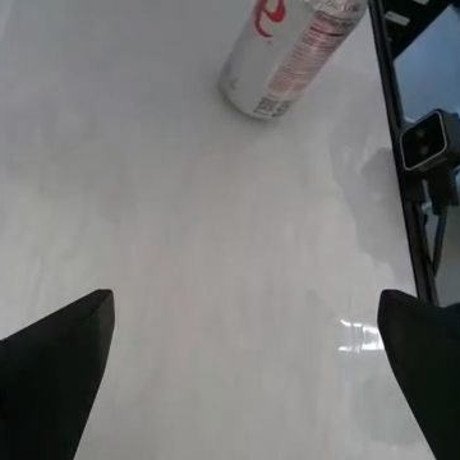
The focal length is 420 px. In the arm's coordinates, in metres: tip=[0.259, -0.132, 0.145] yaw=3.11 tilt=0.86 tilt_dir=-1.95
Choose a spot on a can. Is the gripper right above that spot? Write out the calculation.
Can: pixel (297, 31)
Going straight down, the gripper lands at: (128, 373)
Offset right in the image ≈ 0.072 m
Offset up in the image ≈ 0.199 m
Image right, in the arm's axes = (cos(yaw), sin(yaw)) = (cos(3.11), sin(3.11)) = (-1.000, 0.032)
Image up, in the arm's axes = (-sin(yaw), cos(yaw)) = (-0.032, -1.000)
Move = offset right × image right + offset up × image up = 0.072 × (-1.000, 0.032) + 0.199 × (-0.032, -1.000) = (-0.078, -0.197) m
New position = tip + move = (0.259, -0.132) + (-0.078, -0.197) = (0.181, -0.329) m
Length of the move = √((-0.078)² + (-0.197)²) = 0.212 m
Lined up (within 0.02 m)? 0.212 ≥ 0.02, so no
